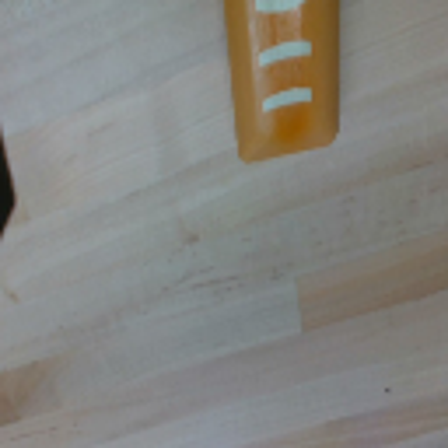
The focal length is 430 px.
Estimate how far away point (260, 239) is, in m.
0.242
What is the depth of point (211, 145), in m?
0.216
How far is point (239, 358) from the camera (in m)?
0.281
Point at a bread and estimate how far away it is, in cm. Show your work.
Location: (281, 75)
Edges: (232, 80), (337, 80)
Apparent span = 337 - 232 = 105 px
True span ≈ 4.3 cm
Distance from the camera = focal length * true span / apparent span = 430 * 4.3 / 105 = 17.6 cm
